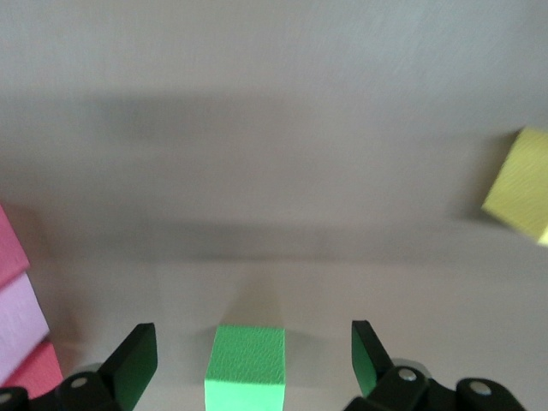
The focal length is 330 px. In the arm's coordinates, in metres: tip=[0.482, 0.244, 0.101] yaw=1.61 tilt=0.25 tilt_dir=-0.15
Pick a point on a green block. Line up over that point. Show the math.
Green block: pixel (246, 364)
Spot straight below the gripper: (267, 235)
Gap right in the image ~ -0.017 m
Gap up in the image ~ -0.092 m
Image right, in the arm's axes = (cos(yaw), sin(yaw)) = (cos(1.61), sin(1.61)) = (-0.039, 0.999)
Image up, in the arm's axes = (-sin(yaw), cos(yaw)) = (-0.999, -0.039)
Move = gap right * image right + gap up * image up = -0.017 * (-0.039, 0.999) + (-0.092) * (-0.999, -0.039) = (0.093, -0.013) m
Target = tip + move = (0.482, 0.244) + (0.093, -0.013) = (0.575, 0.231) m
Length of the move = sqrt(0.093**2 + (-0.013)**2) = 0.094 m
Lined up before moving (within 0.02 m)? 0.094 >= 0.02, so no
